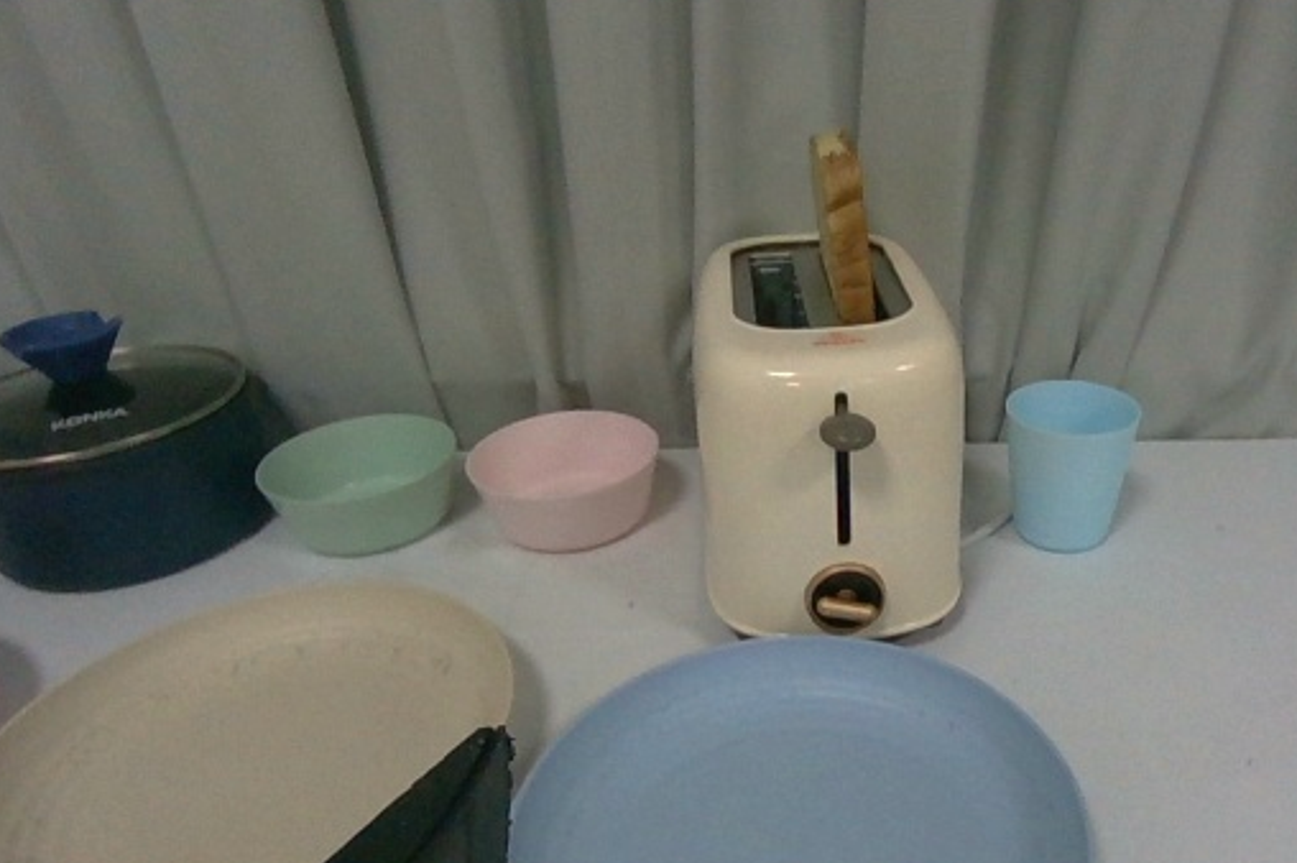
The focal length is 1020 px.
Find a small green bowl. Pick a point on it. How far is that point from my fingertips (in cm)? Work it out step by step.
Where the fingertips would meet: pixel (883, 733), depth ≈ 10.0 cm
Small green bowl: pixel (389, 499), depth ≈ 60.3 cm
Ahead = object depth − fingertip depth = 60.3 − 10.0 = 50.3 cm
Right of the fingertips ≈ -25.4 cm
Down from the fingertips ≈ -2.6 cm
Straight-line distance = √(ahead² + right² + down²) = √(50.3² + (-25.4)² + (-2.6)²) = 56.4 cm
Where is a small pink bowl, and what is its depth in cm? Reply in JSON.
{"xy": [578, 506], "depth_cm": 59.4}
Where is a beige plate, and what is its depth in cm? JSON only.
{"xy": [169, 787], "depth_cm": 45.1}
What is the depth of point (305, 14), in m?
0.562
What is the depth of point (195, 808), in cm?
44.1
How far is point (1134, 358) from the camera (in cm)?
67.1
